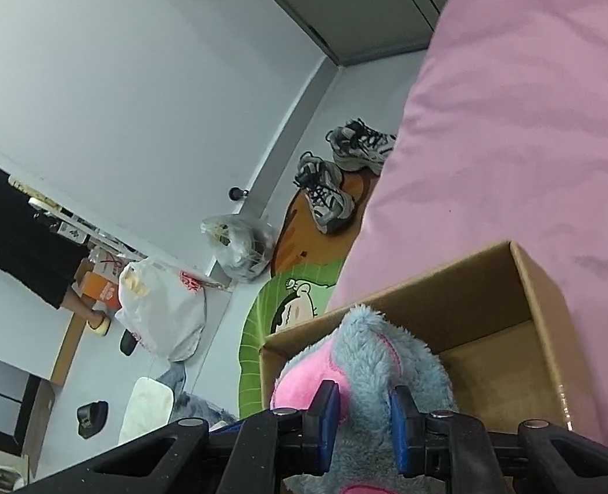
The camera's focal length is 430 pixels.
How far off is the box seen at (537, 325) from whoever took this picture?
0.147 metres
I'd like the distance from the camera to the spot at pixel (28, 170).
0.972 metres
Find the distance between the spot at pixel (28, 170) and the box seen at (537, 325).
1.191 metres
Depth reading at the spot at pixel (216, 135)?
1.312 metres
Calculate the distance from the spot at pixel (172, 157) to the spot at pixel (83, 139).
0.280 metres
